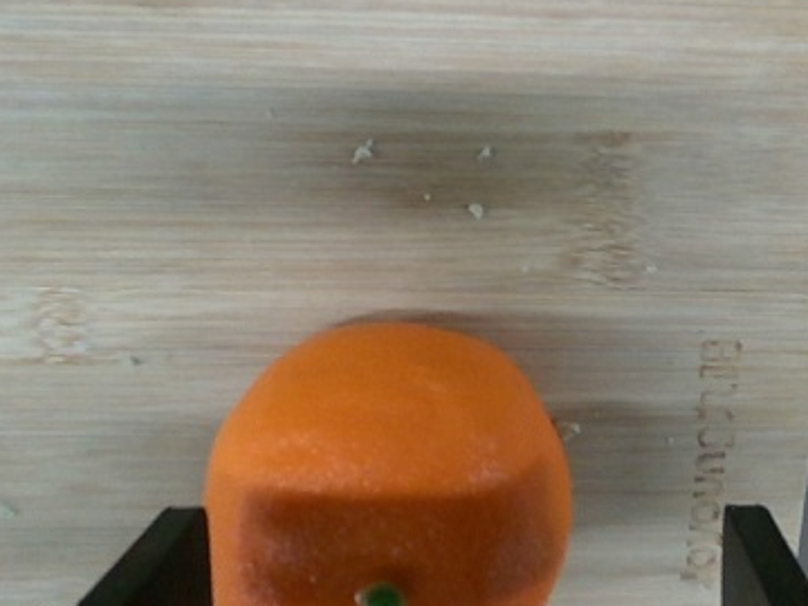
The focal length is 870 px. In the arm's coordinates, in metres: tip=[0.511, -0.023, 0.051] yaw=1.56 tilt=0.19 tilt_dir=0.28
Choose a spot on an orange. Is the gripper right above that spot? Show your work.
Orange: at (389, 479)
Spot straight below the gripper: (468, 525)
Gap right in the picture: about -0.013 m
Gap up in the picture: about 0.015 m
Picture right, in the arm's axes = (cos(yaw), sin(yaw)) = (cos(1.56), sin(1.56)) = (0.011, 1.000)
Picture up, in the arm's axes = (-sin(yaw), cos(yaw)) = (-1.000, 0.011)
Move = gap right * picture right + gap up * picture up = -0.013 * (0.011, 1.000) + 0.015 * (-1.000, 0.011) = (-0.015, -0.013) m
New position = tip + move = (0.511, -0.023) + (-0.015, -0.013) = (0.496, -0.036) m
Distance to move = sqrt((-0.015)^2 + (-0.013)^2) = 0.01985 m
Lined up (within 0.02 m)? 0.01985 < 0.02, so yes
